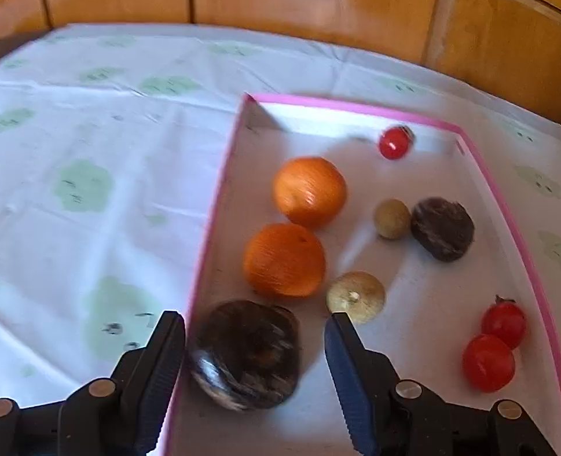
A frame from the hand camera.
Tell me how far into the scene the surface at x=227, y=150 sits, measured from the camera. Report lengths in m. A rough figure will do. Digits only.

0.21

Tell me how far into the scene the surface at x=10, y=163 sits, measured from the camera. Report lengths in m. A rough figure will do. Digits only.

0.24

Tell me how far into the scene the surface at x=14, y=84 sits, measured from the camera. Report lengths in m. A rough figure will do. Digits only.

0.35

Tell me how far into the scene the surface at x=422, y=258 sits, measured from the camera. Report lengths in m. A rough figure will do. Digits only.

0.21

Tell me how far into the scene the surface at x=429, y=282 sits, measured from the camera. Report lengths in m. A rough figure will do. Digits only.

0.19

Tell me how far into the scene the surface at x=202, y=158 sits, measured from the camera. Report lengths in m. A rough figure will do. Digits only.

0.25

